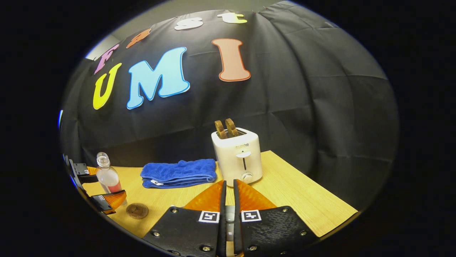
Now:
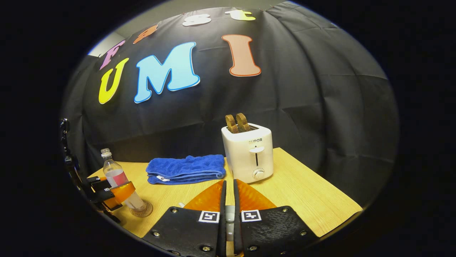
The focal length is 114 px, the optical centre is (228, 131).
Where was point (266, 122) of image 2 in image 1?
[256, 126]
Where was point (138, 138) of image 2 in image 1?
[131, 143]
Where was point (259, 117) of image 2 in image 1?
[249, 121]
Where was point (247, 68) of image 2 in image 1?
[236, 73]
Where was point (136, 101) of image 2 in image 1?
[128, 107]
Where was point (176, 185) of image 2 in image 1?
[169, 189]
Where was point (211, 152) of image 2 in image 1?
[202, 157]
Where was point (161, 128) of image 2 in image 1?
[153, 133]
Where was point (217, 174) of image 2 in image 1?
[208, 178]
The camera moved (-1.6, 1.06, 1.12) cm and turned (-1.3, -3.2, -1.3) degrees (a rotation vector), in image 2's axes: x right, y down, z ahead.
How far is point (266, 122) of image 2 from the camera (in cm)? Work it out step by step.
Same point in image 1: (256, 126)
Lens distortion: small
Corrected for the turn = (256, 126) rotated by (1.3, 3.2, 1.3) degrees = (263, 124)
Disparity in x = 263 - 266 = -3 px, too small to triangulate
Estimated depth ~ 52.8 cm
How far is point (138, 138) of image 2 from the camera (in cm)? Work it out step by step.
Same point in image 1: (131, 143)
Lens distortion: too large to triangulate
Estimated depth ~ 45.9 cm
